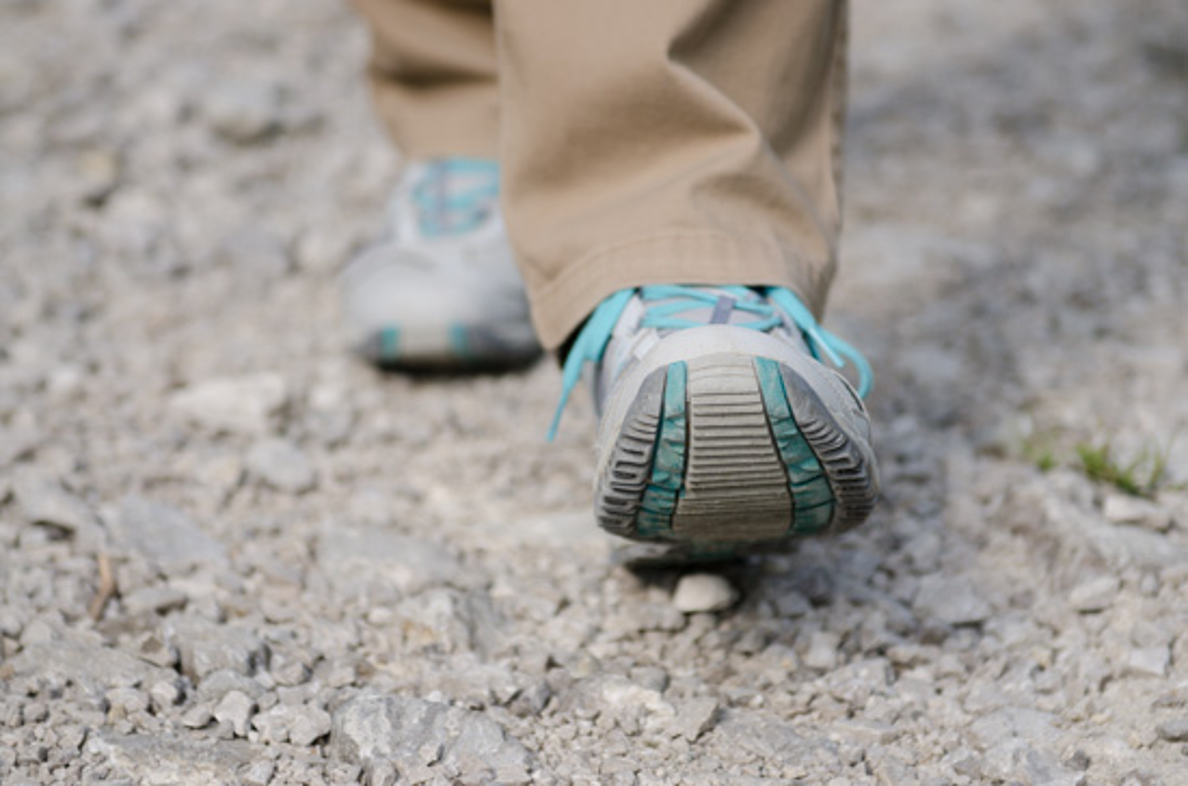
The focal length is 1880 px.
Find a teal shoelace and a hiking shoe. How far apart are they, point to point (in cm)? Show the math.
Teal shoelace: at (700, 299), depth ≈ 68.6 cm
Hiking shoe: at (722, 419), depth ≈ 62.5 cm
Offset across the image ≈ 4.3 cm
Depth offset = 68.6 − 62.5 = 6.1 cm
Total distance = √(offset across the image² + depth offset²) = √(4.3² + 6.1²) = 7.5 cm
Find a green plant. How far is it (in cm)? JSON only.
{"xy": [1124, 471], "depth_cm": 79.3}
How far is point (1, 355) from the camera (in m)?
0.92
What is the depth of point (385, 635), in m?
0.73
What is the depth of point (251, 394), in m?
0.90
